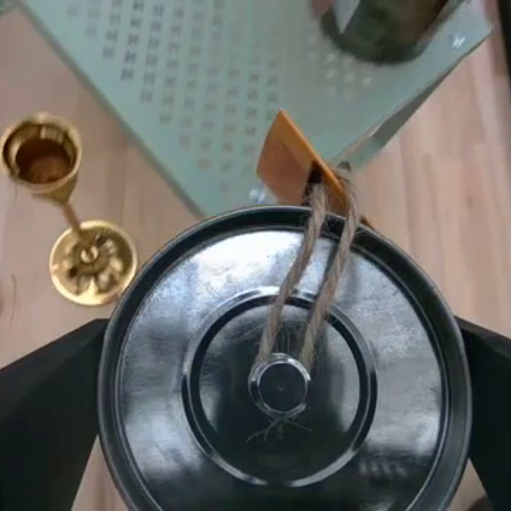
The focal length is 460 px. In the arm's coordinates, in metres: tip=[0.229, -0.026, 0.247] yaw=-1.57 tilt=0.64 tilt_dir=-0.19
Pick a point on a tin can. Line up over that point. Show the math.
Tin can: at (286, 361)
Spot straight below the gripper: (274, 339)
Gap right in the picture ≈ -0.002 m
Gap up in the picture ≈ -0.006 m
Picture right, in the arm's axes = (cos(yaw), sin(yaw)) = (cos(-1.57), sin(-1.57)) = (0.001, -1.000)
Picture up, in the arm's axes = (-sin(yaw), cos(yaw)) = (1.000, 0.001)
Move = gap right × picture right + gap up × picture up = -0.002 × (0.001, -1.000) + (-0.006) × (1.000, 0.001) = (-0.006, 0.002) m
Goal = tip + move = (0.229, -0.026) + (-0.006, 0.002) = (0.223, -0.024) m
Length of the move = √((-0.006)² + 0.002²) = 0.006 m
Lined up before the move (within 0.02 m)? 0.006 < 0.02, so yes
